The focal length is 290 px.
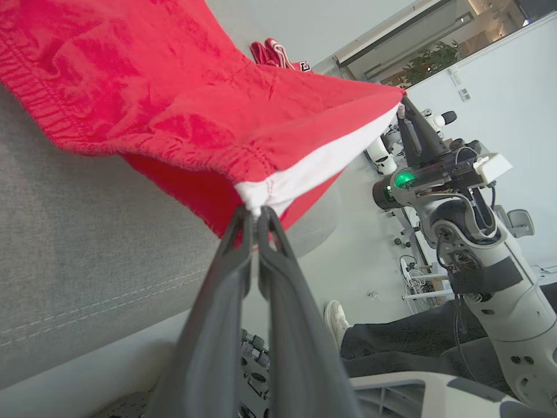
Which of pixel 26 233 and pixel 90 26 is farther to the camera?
pixel 90 26

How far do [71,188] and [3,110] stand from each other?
5.1 cm

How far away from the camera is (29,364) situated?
130mm

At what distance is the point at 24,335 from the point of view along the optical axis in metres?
0.124

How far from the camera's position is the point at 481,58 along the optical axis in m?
2.701

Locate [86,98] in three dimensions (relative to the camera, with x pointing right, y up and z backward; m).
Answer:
(-0.110, 0.063, -0.147)

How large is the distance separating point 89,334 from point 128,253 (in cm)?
5.2

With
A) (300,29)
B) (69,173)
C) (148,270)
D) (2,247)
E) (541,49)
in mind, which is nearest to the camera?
(2,247)

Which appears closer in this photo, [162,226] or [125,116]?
[125,116]

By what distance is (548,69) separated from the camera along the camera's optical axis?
2.555m

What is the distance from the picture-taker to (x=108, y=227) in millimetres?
166

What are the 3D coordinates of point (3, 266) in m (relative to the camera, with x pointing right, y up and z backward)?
(-0.130, -0.028, -0.117)

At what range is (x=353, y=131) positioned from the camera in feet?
0.538

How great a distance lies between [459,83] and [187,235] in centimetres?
338.2

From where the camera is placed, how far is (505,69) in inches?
103.58

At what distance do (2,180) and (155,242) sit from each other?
97mm

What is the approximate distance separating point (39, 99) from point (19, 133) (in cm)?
2.1

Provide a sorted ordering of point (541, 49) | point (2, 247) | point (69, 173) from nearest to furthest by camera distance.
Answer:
1. point (2, 247)
2. point (69, 173)
3. point (541, 49)

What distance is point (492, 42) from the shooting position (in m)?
2.671

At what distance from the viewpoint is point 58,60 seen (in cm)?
13.9

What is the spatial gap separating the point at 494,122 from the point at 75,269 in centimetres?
344.7

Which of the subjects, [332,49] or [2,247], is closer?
[2,247]

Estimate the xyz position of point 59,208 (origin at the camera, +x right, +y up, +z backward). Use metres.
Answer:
(-0.121, 0.000, -0.142)
